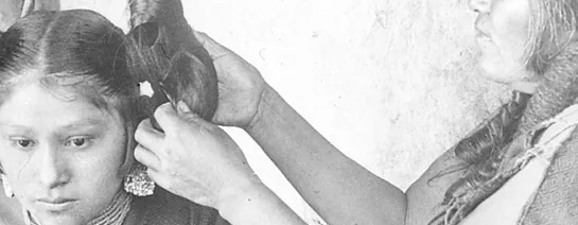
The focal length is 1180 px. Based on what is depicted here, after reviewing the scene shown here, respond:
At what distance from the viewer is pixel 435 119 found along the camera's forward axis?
206cm

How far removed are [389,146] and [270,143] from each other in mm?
221

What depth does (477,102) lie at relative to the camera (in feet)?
6.69

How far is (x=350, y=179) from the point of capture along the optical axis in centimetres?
210

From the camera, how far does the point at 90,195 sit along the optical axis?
193 centimetres

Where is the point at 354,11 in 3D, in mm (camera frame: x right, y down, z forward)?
(111, -170, 1982)

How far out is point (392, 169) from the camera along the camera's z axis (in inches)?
84.6

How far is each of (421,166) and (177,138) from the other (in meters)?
0.51

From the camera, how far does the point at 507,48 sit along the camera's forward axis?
1868mm

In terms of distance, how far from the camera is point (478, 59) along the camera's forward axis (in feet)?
6.40

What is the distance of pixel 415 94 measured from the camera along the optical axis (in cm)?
202

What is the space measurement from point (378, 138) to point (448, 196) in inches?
6.4

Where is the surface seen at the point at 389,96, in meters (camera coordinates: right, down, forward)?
(0.17, -0.03, 2.01)

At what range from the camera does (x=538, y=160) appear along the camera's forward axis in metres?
1.81

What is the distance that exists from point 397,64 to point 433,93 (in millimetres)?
83

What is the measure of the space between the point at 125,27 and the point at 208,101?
18cm

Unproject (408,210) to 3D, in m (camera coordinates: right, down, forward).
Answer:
(0.22, 0.18, 2.17)

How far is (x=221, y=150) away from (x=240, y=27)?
236mm
